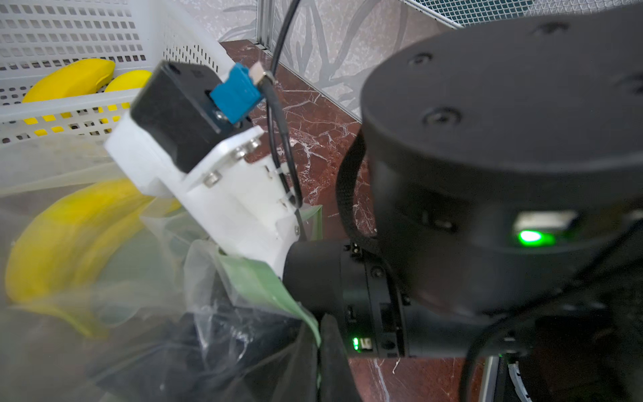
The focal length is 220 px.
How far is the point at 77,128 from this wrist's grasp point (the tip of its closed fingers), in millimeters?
277

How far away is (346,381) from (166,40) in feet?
1.59

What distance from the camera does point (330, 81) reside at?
592 mm

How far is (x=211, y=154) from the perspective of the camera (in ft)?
0.26

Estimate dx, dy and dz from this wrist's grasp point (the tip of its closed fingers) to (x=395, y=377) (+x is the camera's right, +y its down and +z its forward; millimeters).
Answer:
(75, 115, 129)

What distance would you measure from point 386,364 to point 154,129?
266mm

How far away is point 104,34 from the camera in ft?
1.11

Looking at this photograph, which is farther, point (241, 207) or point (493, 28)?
point (241, 207)

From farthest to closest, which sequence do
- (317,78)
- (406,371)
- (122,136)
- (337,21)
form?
(317,78) > (337,21) > (406,371) > (122,136)

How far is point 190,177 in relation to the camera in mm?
84

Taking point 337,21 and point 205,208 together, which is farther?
point 337,21

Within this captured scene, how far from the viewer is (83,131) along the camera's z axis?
212mm

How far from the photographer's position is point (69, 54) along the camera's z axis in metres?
0.32

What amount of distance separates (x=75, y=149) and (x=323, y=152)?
0.31 metres

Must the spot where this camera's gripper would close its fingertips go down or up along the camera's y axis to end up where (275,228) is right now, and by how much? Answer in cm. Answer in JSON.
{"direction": "up", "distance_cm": 3.7}

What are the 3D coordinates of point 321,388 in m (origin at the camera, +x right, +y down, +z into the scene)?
(0.000, 0.050, 0.064)

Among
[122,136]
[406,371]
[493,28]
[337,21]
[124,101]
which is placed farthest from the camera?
[337,21]

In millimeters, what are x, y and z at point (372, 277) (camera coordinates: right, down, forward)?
(22, 31, 97)

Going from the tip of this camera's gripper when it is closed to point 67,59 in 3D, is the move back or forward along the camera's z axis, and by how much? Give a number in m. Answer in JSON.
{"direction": "forward", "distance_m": 0.229}

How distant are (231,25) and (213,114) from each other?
642 millimetres

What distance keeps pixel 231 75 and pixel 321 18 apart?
1.886 ft

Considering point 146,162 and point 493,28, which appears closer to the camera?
point 493,28

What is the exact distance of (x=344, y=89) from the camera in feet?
1.90

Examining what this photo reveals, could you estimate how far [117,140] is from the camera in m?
0.09

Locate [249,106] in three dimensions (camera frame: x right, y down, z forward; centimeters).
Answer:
(-2.6, -3.2, 8.4)

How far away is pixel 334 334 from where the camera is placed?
81mm

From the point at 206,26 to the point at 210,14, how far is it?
0.082 feet
